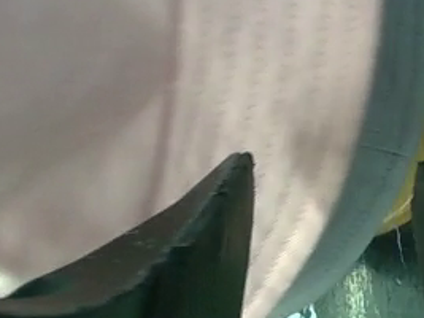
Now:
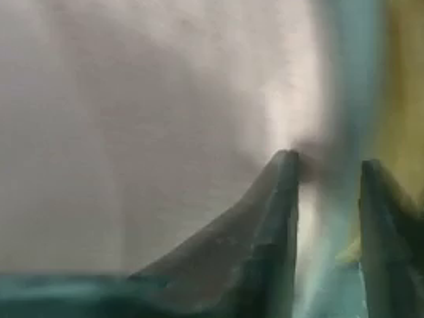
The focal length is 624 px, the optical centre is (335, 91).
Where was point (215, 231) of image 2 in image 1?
on the gripper
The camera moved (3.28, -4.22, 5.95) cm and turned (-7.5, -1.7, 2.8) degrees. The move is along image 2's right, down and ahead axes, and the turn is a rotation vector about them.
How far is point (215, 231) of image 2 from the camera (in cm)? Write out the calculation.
Same point in image 1: it moves with the camera, so can't triangulate
Depth by eye ≈ 9.8 cm
